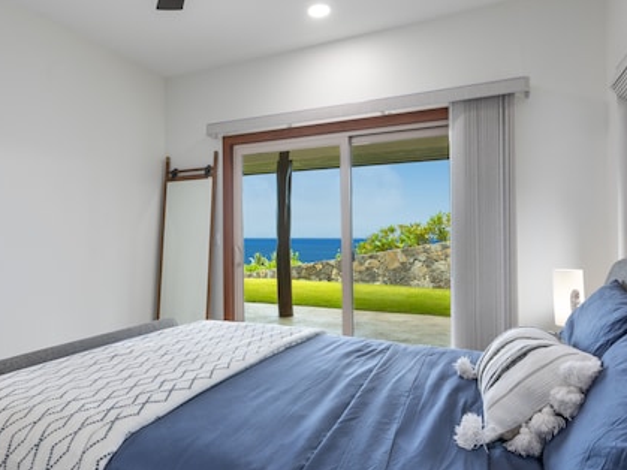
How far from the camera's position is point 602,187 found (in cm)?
307

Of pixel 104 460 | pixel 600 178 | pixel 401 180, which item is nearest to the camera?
pixel 104 460

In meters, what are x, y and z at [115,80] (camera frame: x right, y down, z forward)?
(-1.71, -1.34, 3.73)

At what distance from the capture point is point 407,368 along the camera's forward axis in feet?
5.70

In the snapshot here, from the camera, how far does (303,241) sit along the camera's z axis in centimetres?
399

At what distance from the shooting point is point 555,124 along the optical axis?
3.16 metres

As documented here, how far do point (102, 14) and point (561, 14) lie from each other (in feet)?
10.2

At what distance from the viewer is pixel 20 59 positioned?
2933 mm

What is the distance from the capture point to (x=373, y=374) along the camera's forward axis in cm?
164

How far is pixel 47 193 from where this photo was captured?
3.09 meters

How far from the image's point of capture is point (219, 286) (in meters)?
4.07

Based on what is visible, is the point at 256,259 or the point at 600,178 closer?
the point at 600,178

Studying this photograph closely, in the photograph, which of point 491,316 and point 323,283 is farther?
point 323,283

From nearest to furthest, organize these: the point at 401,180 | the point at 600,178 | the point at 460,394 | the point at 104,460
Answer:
the point at 104,460 → the point at 460,394 → the point at 600,178 → the point at 401,180

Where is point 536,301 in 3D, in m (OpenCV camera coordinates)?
(1.49, 0.45, 3.19)

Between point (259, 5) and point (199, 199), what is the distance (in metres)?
1.75

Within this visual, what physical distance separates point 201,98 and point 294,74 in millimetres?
962

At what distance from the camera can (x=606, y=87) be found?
3039 mm

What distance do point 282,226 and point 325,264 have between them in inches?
21.1

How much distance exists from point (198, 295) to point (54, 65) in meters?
2.19

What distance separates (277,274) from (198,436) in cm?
305

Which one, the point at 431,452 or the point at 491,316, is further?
the point at 491,316

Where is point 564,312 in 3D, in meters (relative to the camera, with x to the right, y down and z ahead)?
(1.44, 0.45, 2.75)
